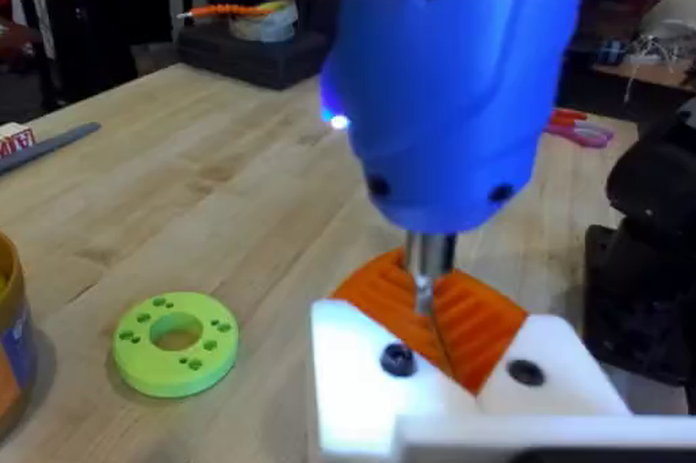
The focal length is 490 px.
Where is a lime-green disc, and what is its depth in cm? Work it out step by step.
Pixel: (176, 332)
Edge pixels: (113, 345), (237, 345)
Size in the image = 237 - 113 = 124 px
Actual size ~ 8.6 cm
Depth = focal length * actual size / size in the image = 490 * 8.6 / 124 = 34.0 cm
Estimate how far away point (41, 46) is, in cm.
264.1
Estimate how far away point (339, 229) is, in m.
0.509
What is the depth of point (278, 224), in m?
0.509
